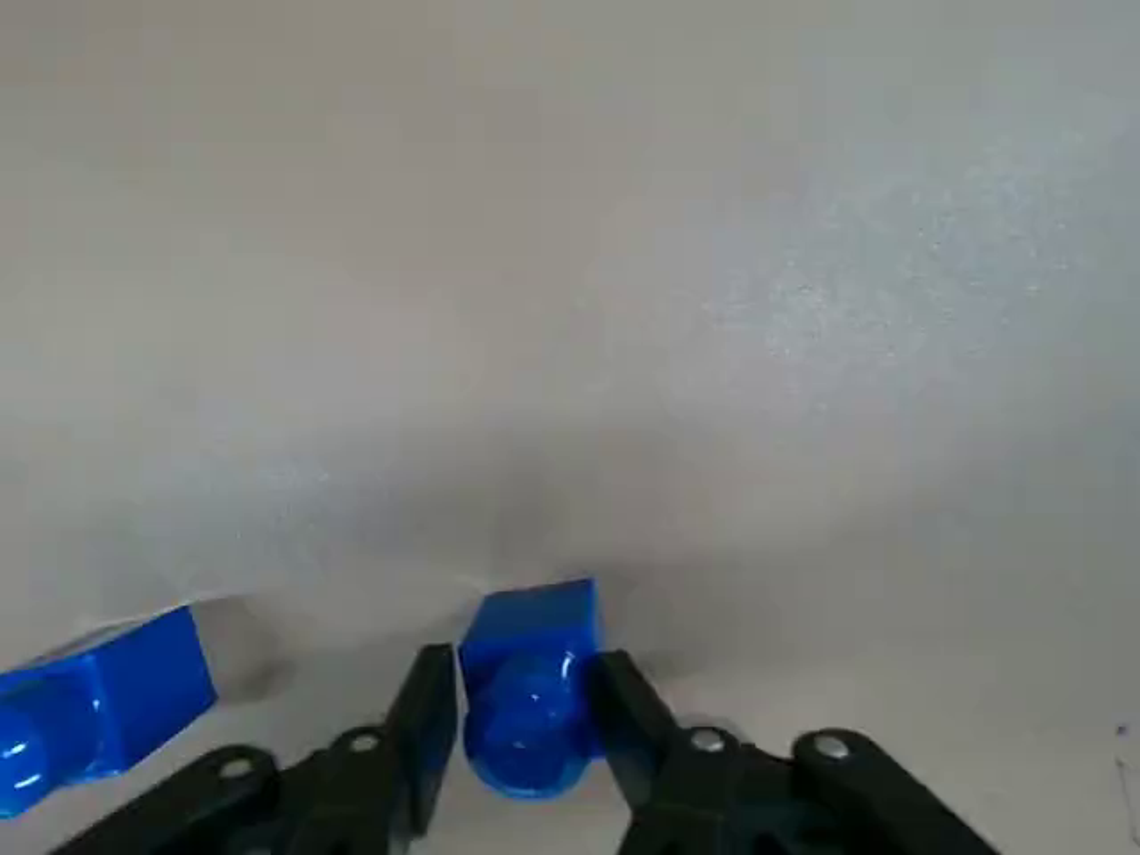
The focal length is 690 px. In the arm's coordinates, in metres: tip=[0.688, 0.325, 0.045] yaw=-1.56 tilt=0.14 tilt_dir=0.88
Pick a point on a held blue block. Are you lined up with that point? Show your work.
Held blue block: at (531, 626)
Where the gripper would land: (534, 672)
Error right in the image: about -0.001 m
Error up in the image: about 0.010 m
Image right, in the arm's axes = (cos(yaw), sin(yaw)) = (cos(-1.56), sin(-1.56)) = (0.011, -1.000)
Image up, in the arm's axes = (-sin(yaw), cos(yaw)) = (1.000, 0.011)
Move = error right * image right + error up * image up = -0.001 * (0.011, -1.000) + 0.010 * (1.000, 0.011) = (0.010, 0.001) m
New position = tip + move = (0.688, 0.325) + (0.010, 0.001) = (0.698, 0.326) m
Length of the move = sqrt(0.010^2 + 0.001^2) = 0.010 m
Lined up (within 0.02 m)? 0.010 < 0.02, so yes
